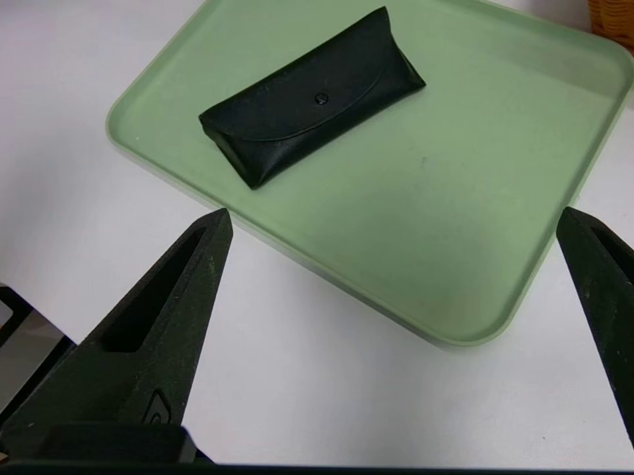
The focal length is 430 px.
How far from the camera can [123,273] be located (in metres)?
0.356

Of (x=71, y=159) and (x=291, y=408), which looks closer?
(x=291, y=408)

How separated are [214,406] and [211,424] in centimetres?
1.1

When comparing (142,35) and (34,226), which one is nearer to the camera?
(34,226)

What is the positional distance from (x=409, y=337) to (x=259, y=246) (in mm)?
132

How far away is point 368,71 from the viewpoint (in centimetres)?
32.7

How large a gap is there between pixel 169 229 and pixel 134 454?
318 millimetres

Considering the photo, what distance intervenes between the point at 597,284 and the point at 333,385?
219 mm

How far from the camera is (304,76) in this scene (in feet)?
1.083

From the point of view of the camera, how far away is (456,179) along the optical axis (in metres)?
0.313

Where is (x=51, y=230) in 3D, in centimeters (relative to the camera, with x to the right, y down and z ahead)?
(-22.7, -0.6, 38.9)

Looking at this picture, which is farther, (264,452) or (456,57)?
(456,57)

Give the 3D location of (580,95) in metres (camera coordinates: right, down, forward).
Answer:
(0.203, -0.110, 0.313)

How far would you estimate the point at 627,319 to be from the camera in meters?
0.077

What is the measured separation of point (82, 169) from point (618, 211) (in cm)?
44.0

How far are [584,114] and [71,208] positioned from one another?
430 mm

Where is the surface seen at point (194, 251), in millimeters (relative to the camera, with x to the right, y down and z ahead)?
(-28, 3, 103)

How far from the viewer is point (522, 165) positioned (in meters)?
0.304

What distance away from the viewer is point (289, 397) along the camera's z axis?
0.947ft

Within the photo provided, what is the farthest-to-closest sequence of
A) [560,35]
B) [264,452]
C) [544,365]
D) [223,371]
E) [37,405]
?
[560,35]
[223,371]
[264,452]
[544,365]
[37,405]

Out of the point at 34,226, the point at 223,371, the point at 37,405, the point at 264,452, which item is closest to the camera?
the point at 37,405

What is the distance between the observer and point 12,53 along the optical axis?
19.29 inches

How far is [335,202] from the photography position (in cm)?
33.0
